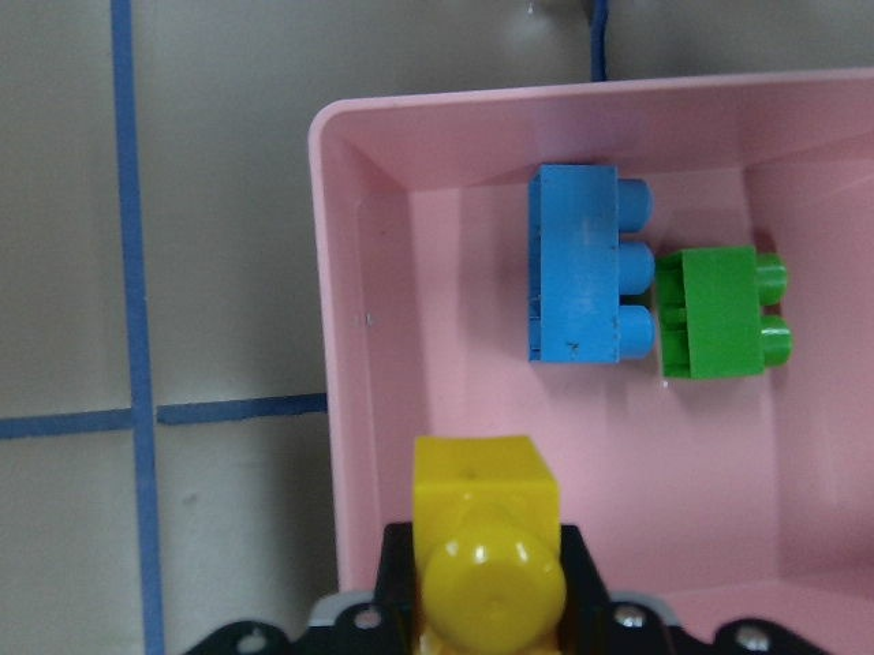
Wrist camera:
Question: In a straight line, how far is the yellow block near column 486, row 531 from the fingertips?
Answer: Approximately 3.9 centimetres

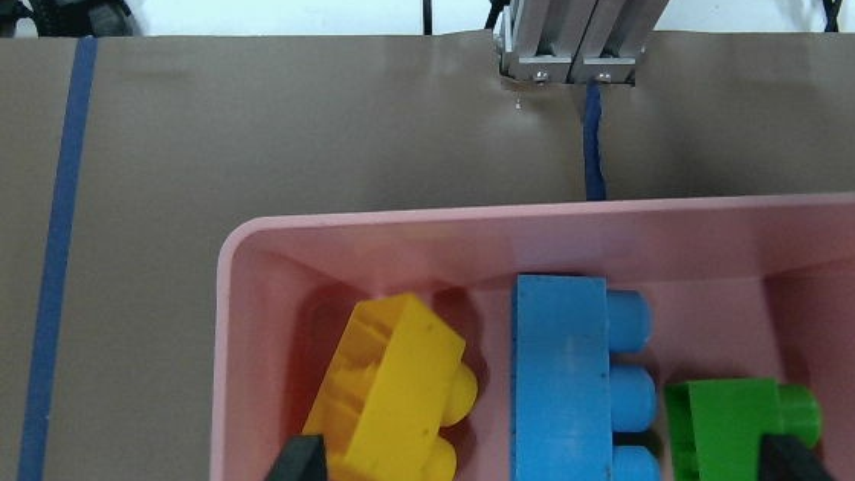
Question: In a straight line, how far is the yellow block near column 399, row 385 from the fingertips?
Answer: Approximately 11.9 centimetres

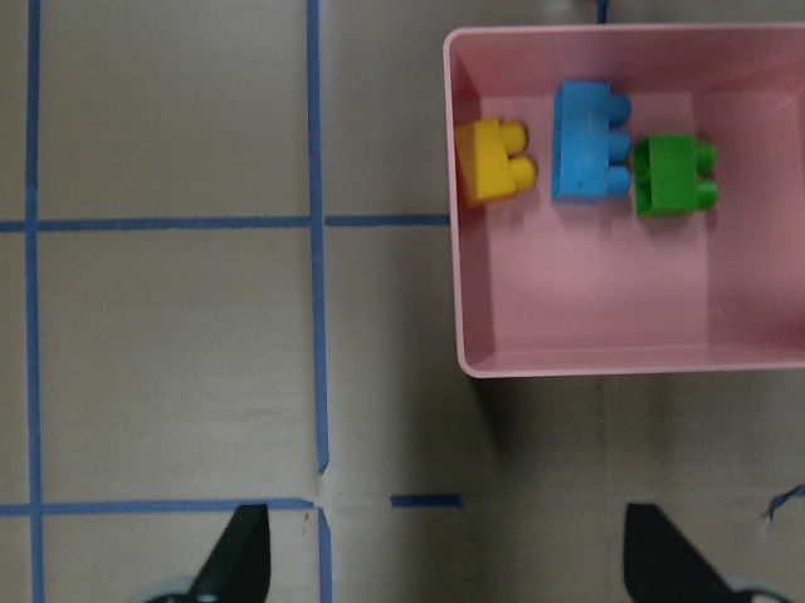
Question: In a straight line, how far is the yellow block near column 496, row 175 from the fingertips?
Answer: Approximately 34.3 centimetres

